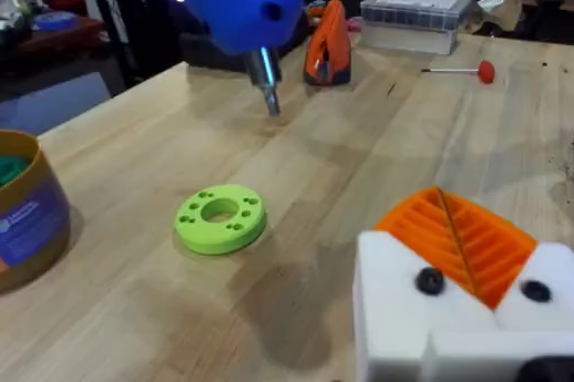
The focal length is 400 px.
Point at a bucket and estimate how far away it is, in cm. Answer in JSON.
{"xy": [21, 223], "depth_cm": 33.3}
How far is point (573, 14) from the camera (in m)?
1.245
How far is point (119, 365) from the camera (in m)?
0.299
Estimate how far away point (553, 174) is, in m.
0.480
